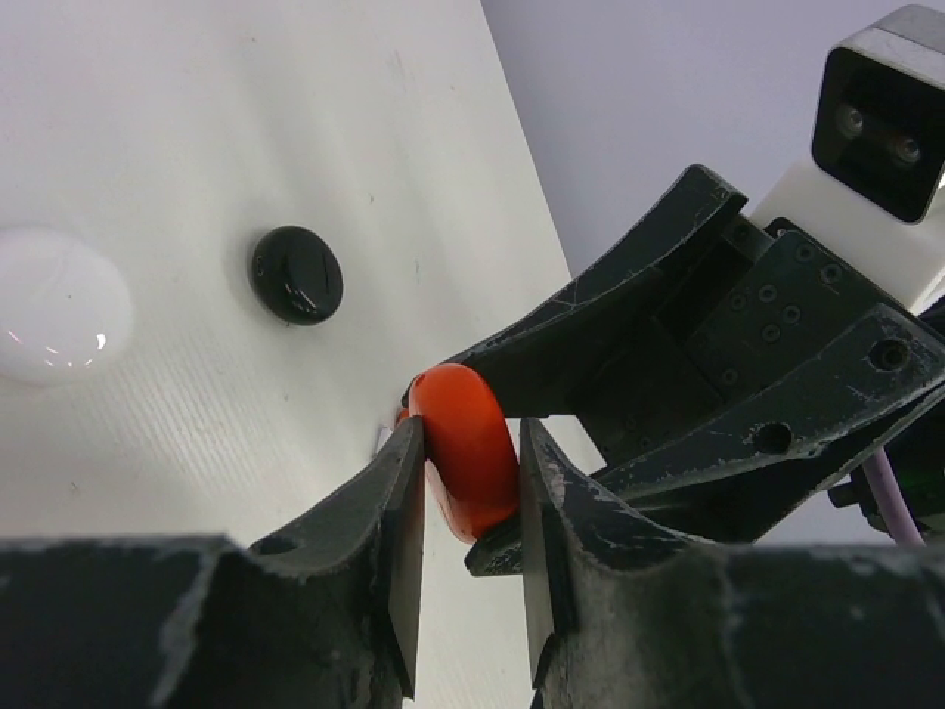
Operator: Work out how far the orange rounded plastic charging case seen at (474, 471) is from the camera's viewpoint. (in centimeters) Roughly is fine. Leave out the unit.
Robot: 14
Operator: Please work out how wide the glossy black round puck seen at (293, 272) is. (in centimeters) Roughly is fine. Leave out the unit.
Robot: 4
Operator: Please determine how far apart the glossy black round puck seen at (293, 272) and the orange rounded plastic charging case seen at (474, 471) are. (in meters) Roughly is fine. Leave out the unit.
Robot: 0.17
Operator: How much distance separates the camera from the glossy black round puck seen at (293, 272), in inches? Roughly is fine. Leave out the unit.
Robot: 10
